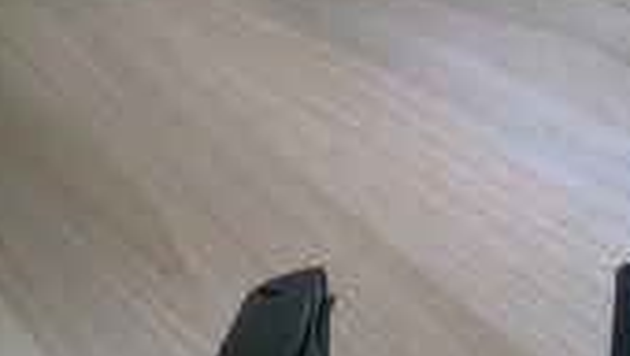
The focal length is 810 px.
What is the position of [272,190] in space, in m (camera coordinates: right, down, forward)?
(-0.010, 0.004, 0.209)

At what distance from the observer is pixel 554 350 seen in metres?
0.16

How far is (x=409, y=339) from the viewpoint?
17.1cm

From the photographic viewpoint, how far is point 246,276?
0.20 metres

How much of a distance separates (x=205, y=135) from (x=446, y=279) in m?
0.09

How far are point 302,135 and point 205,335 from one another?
5.8 centimetres

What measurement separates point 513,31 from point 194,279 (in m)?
0.10

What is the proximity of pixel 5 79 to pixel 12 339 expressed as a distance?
9.9cm

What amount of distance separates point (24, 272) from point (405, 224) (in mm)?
109

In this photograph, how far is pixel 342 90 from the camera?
0.22m

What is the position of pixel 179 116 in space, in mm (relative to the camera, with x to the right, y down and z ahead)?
(-37, -17, 238)

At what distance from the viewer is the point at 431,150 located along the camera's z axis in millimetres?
196

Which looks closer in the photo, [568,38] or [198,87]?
[568,38]

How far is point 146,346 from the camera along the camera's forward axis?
197mm

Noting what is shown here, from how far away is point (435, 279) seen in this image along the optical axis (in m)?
0.18

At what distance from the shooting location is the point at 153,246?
214mm

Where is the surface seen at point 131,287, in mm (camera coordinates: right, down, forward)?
(-46, 28, 210)

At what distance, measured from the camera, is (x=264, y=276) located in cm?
19.5
